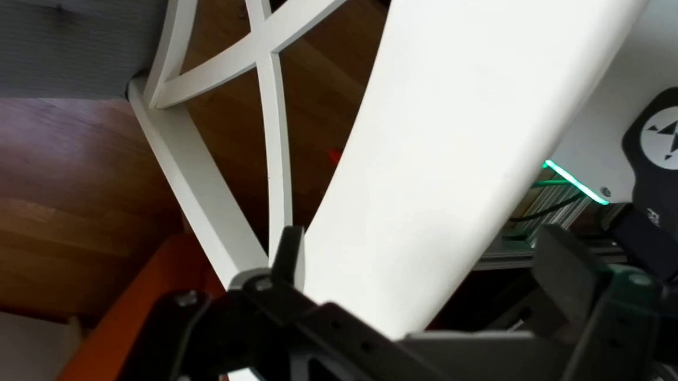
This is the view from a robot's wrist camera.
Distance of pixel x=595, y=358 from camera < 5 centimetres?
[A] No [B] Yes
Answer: A
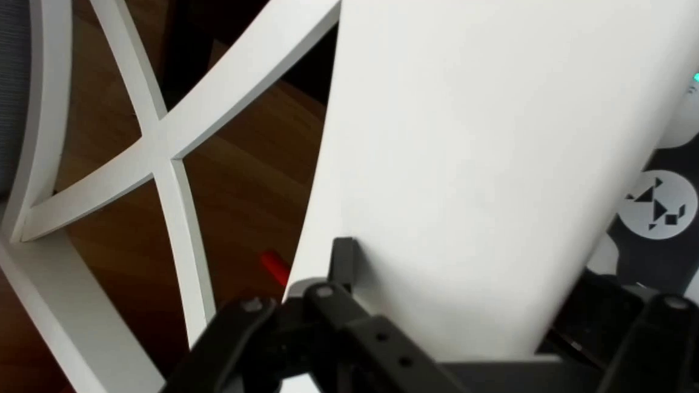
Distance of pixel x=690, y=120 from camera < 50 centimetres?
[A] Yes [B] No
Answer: A
